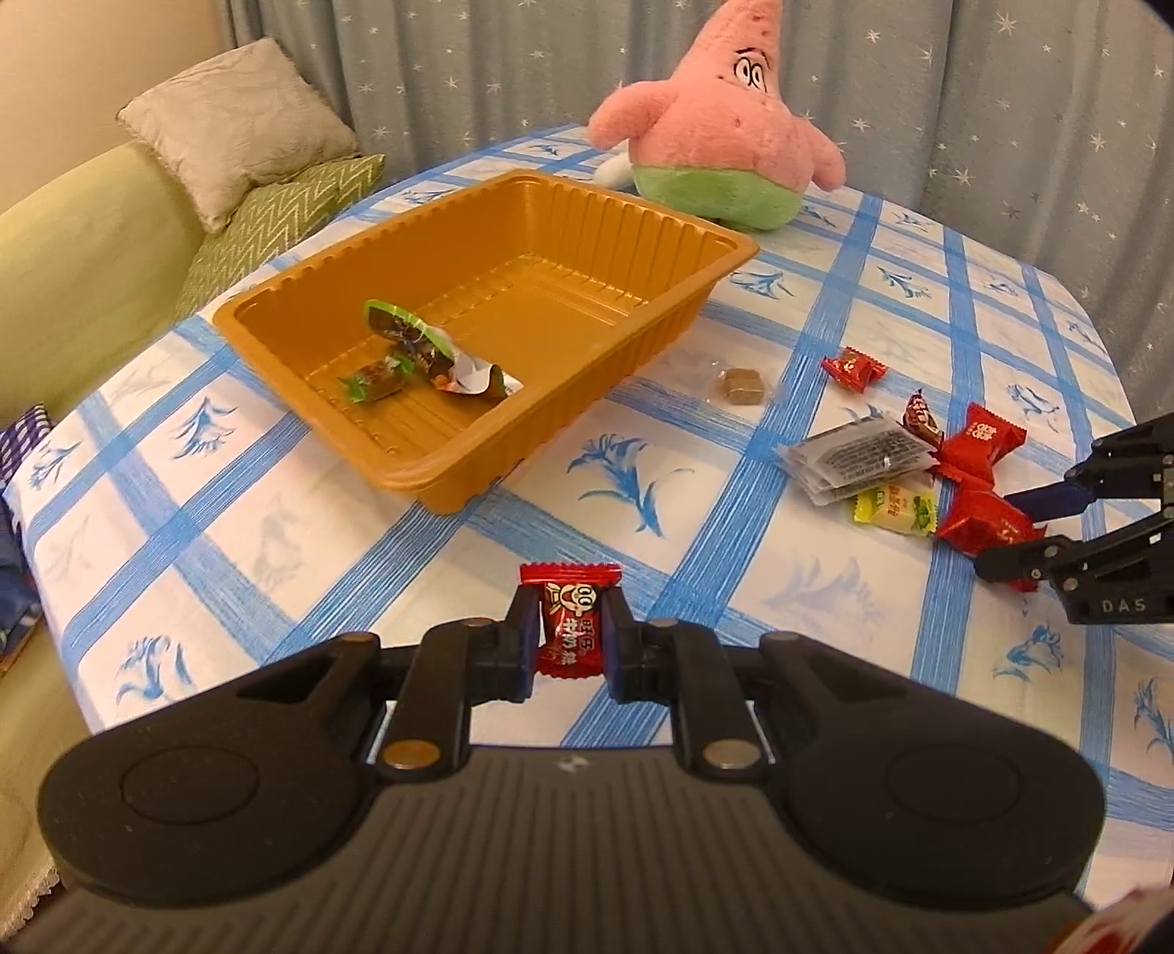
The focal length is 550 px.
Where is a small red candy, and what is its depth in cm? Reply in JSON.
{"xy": [573, 621], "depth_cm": 13.8}
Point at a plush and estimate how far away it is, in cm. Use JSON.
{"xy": [723, 140], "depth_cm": 36.9}
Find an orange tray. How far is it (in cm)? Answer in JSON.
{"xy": [470, 323], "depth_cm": 35.5}
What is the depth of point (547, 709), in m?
0.190
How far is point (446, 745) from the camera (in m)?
0.062
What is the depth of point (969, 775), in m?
0.046
